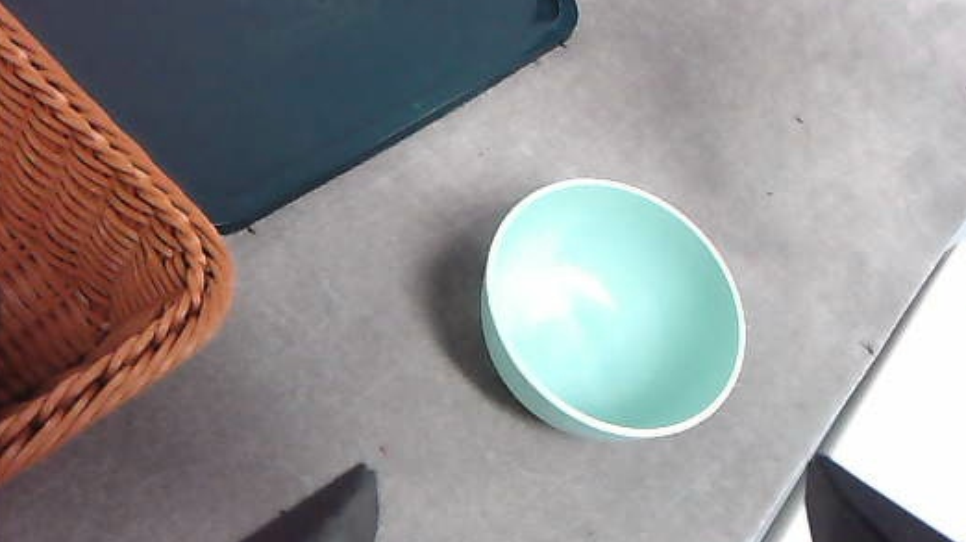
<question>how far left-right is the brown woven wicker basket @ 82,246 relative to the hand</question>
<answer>186 millimetres left</answer>
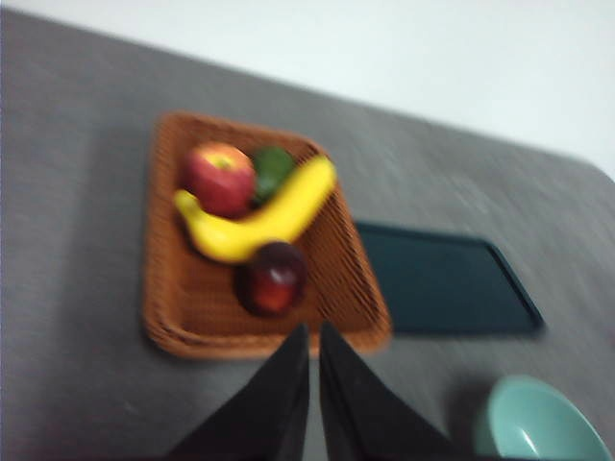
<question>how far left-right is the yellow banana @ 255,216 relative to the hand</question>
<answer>58 millimetres left</answer>
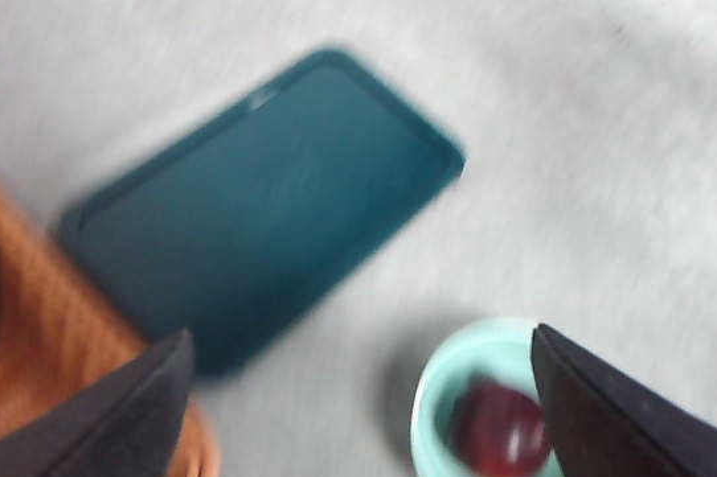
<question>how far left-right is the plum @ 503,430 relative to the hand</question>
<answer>76 millimetres right</answer>
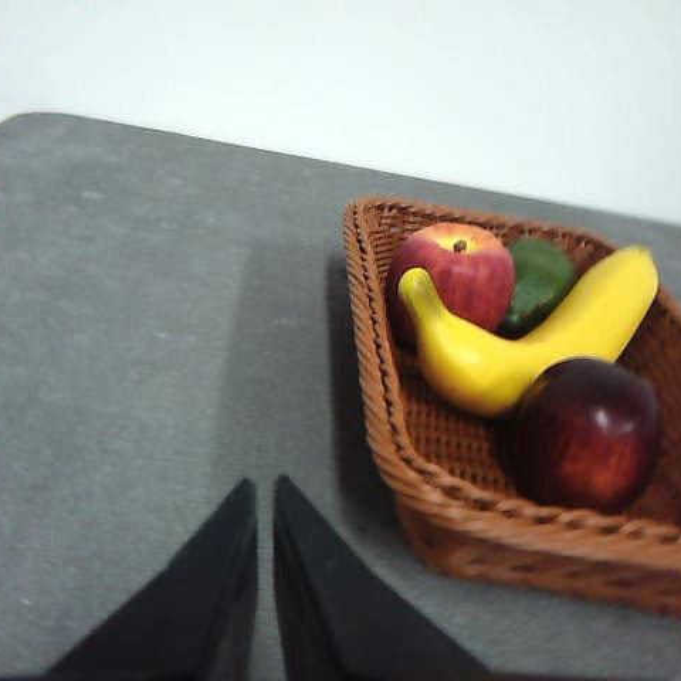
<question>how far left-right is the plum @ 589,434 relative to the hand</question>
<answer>129 millimetres right</answer>
